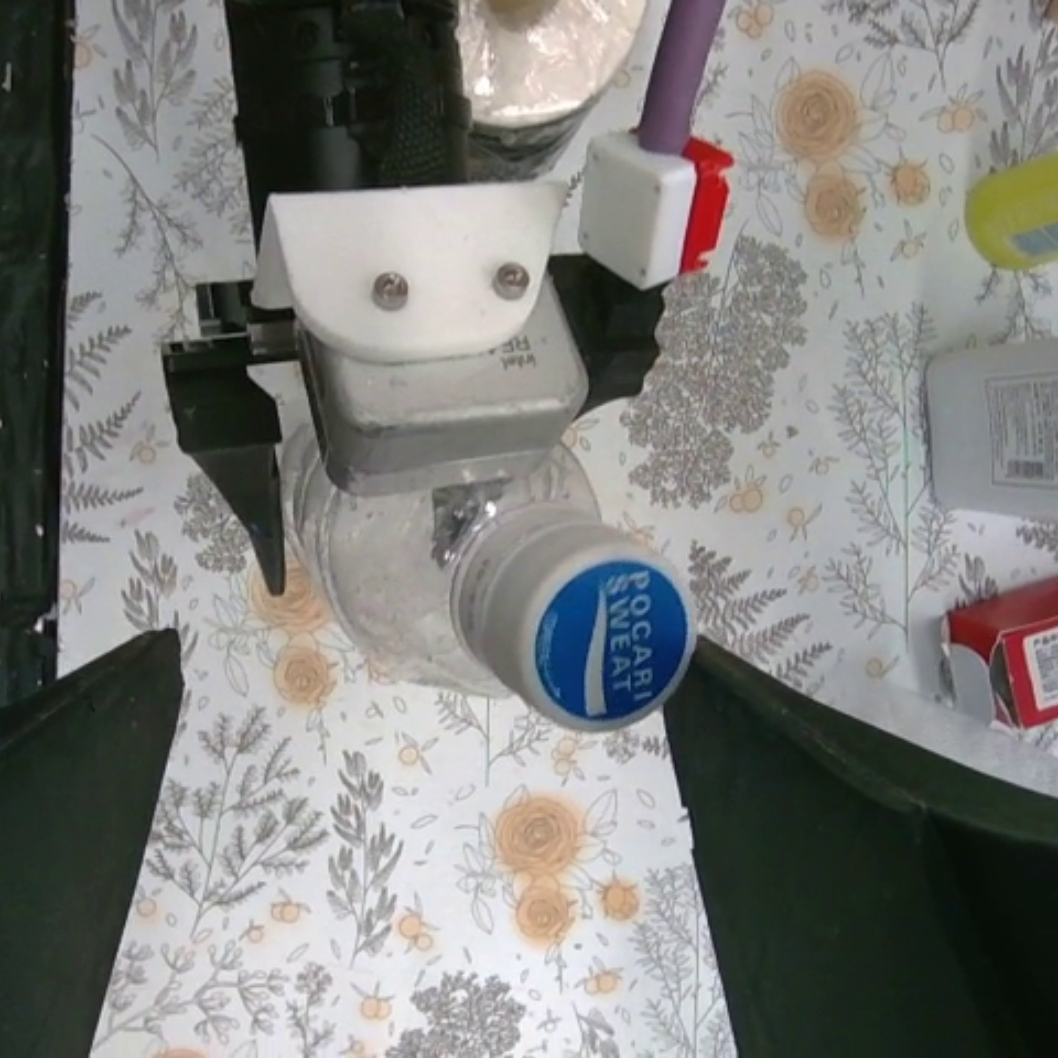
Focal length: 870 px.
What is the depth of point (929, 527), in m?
0.424
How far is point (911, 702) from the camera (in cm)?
42.9
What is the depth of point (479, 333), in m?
0.134
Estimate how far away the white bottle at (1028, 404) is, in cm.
36.0
